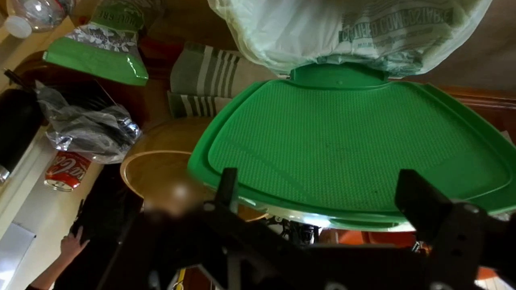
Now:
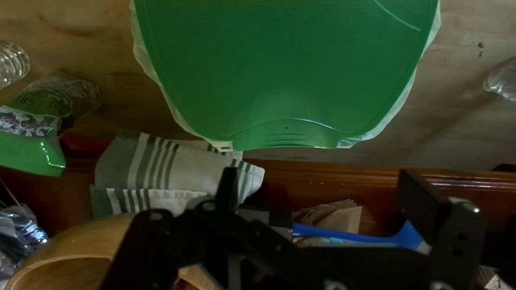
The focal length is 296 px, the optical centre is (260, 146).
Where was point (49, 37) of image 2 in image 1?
out of view
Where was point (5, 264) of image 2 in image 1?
[113, 146]
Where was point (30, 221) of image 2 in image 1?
[126, 117]
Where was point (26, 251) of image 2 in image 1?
[125, 137]
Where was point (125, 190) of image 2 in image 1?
[195, 97]
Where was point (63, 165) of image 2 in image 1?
[147, 76]
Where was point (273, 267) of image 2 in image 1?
on the gripper
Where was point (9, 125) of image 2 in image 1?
[100, 40]
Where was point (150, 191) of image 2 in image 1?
[215, 98]
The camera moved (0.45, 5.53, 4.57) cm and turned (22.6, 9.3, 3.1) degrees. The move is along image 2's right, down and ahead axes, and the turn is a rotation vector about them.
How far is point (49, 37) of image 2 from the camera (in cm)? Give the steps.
In image 1: out of view, so can't triangulate
Depth by eye ≈ 47.0 cm
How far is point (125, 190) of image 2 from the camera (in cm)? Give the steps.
In image 1: (195, 97)
Lens distortion: small
Corrected for the turn = (195, 97) rotated by (-22.6, -9.3, -3.1) degrees = (141, 221)
Disparity in y = 221 - 190 = 31 px
Pixels from centre = 221 - 146 = 75 px
Depth = (focal length × move down - pixels from centre × move ahead) / disparity = (296 × 5.53 - 75 × 4.57) / 31 = (1636.88 - 342.75) / 31 = 1294.13 / 31 = 41.7 cm
